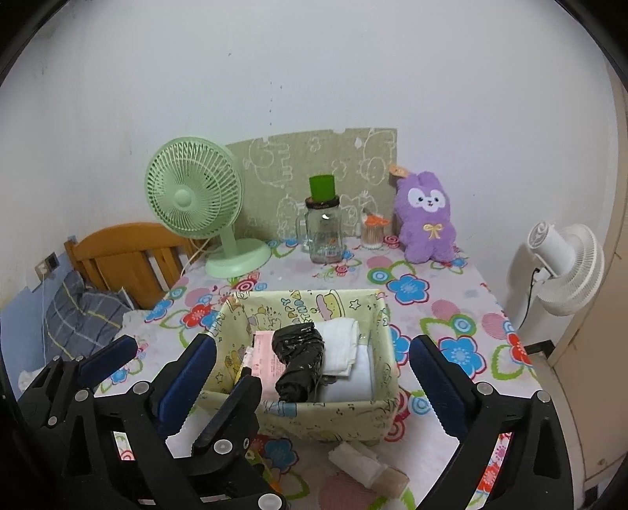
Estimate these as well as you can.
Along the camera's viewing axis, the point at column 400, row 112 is forty-five centimetres out.
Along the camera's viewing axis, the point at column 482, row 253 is sixty-one centimetres out.
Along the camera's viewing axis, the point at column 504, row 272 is sixty-three centimetres out.
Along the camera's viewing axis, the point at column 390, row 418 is seventeen centimetres out.
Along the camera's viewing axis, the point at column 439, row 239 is forty-six centimetres out.
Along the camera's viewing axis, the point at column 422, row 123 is forty-six centimetres out.
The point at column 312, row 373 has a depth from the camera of nineteen centimetres.
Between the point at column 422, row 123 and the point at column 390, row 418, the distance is fifty-nine centimetres.
